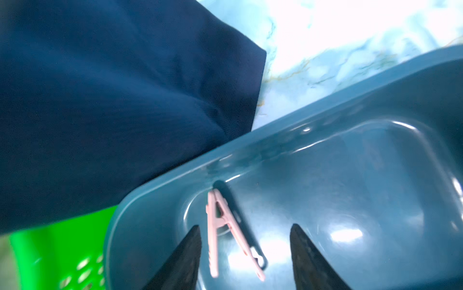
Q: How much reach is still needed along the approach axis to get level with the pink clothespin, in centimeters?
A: 4 cm.
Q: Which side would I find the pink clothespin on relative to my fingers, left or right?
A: Left.
